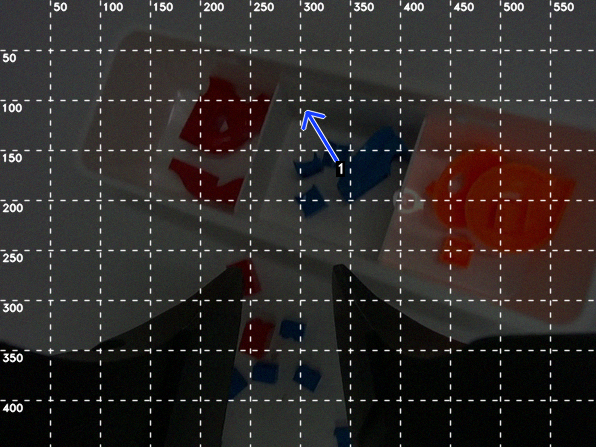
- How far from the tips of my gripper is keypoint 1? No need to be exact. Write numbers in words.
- Thirteen centimetres
